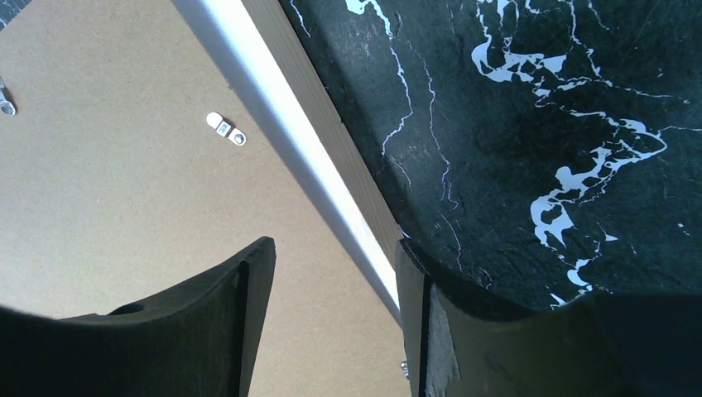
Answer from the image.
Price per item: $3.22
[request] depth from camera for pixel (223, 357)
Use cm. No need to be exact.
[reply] ~9 cm.
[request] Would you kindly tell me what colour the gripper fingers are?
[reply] The gripper fingers are black.
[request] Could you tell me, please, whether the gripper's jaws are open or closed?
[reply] Open
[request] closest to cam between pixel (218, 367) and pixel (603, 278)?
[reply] Pixel (218, 367).
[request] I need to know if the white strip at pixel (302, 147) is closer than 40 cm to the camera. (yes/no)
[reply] Yes.
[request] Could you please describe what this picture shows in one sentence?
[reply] Two dark gripper fingers are positioned over the edge of a flat tan board with a pale border and small metal fittings, resting on a dark surface with white marble-like veins.
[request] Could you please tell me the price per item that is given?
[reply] The price given is $3.22 per item.
